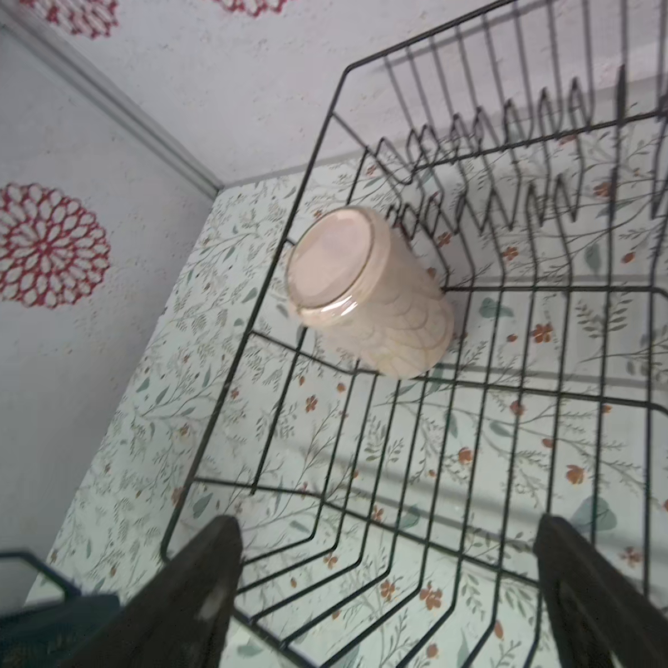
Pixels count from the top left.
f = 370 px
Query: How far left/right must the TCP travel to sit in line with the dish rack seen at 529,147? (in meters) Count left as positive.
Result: -0.146
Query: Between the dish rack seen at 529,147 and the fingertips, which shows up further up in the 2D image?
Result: the dish rack seen at 529,147
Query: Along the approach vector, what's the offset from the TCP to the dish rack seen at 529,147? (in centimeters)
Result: 35.2
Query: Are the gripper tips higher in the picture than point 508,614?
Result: yes
